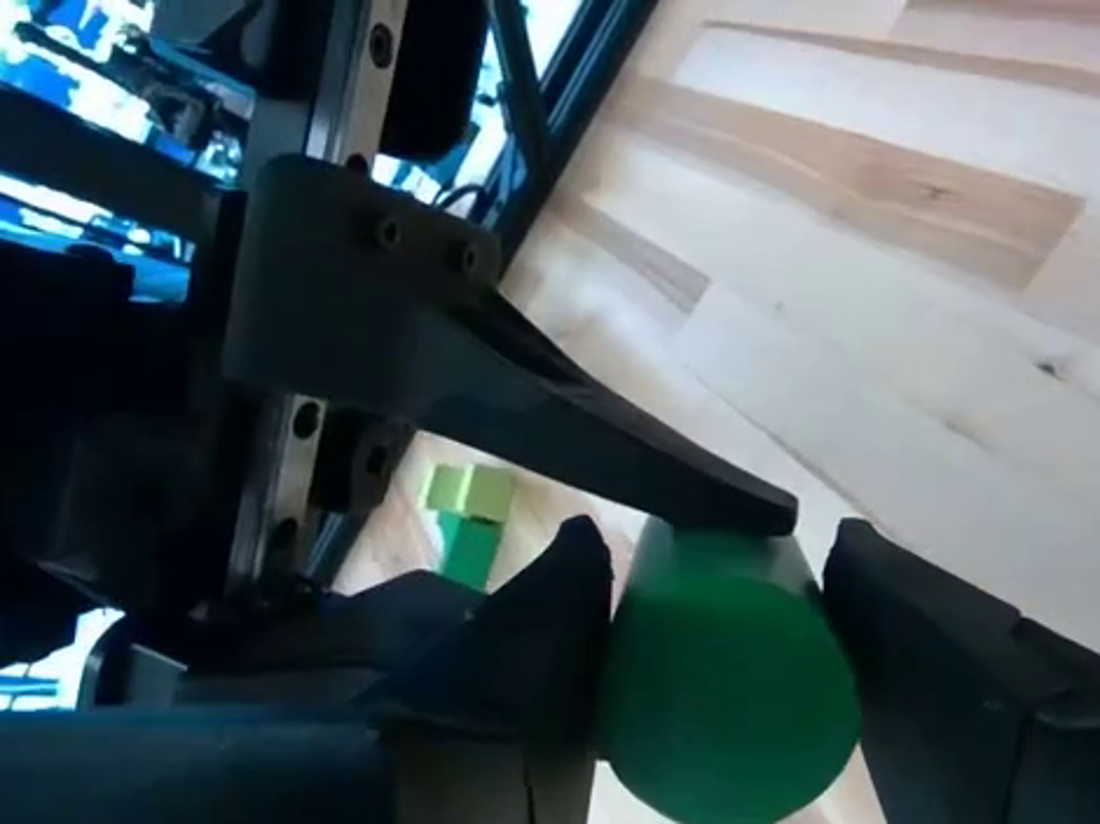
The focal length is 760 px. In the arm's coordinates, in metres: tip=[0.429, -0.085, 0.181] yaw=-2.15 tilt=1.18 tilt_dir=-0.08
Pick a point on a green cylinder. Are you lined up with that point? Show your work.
Green cylinder: at (693, 644)
Where the gripper would land, going straight down: (714, 561)
Error right in the picture ≈ 0.010 m, after correcting for the viewing angle (in raw pixels, the point is left of the landing spot)
Error up in the picture ≈ -0.017 m
Picture right, in the arm's axes = (cos(yaw), sin(yaw)) = (cos(-2.15), sin(-2.15)) = (-0.547, -0.837)
Picture up, in the arm's axes = (-sin(yaw), cos(yaw)) = (0.837, -0.547)
Move = error right × picture right + error up × picture up = 0.010 × (-0.547, -0.837) + (-0.017) × (0.837, -0.547) = (-0.020, 0.001) m
Target = tip + move = (0.429, -0.085) + (-0.020, 0.001) = (0.409, -0.084) m
Length of the move = √((-0.020)² + 0.001²) = 0.02002 m
Lined up (within 0.02 m)? 0.02002 ≥ 0.02, so no
